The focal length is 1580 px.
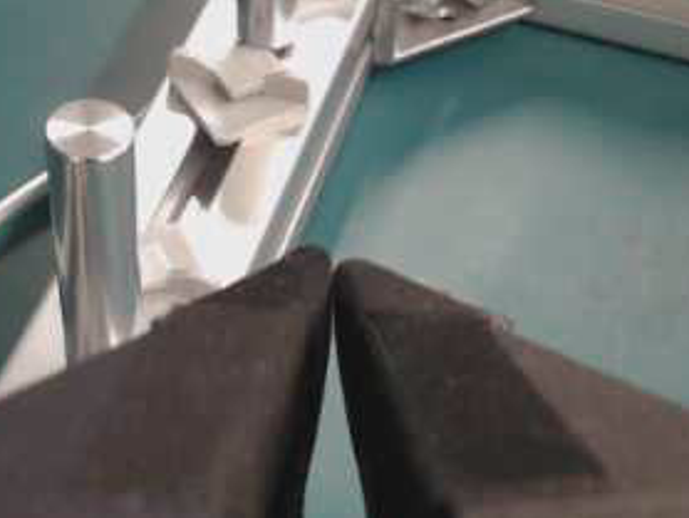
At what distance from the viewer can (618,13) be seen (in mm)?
344

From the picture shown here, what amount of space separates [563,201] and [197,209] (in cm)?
8.5

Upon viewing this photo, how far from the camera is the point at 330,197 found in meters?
0.314

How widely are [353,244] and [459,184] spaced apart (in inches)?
1.12

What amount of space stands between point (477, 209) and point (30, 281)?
0.089 meters

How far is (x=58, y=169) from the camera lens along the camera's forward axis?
20.6 centimetres

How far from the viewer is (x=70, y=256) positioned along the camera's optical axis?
0.219 meters

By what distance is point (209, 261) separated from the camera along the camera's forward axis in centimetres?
26.1

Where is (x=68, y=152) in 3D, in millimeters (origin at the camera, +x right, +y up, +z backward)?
(-36, 14, -203)

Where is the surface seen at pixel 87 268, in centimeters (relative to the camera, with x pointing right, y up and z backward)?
(-3.6, -0.1, -21.9)

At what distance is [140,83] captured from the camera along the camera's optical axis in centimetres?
33.2

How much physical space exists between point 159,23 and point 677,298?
12.7 cm

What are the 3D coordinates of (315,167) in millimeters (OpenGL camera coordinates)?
(-5, 18, -302)

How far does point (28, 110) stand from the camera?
324 millimetres

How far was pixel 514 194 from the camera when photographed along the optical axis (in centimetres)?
31.9

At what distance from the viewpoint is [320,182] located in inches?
12.10

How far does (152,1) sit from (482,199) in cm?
9.0
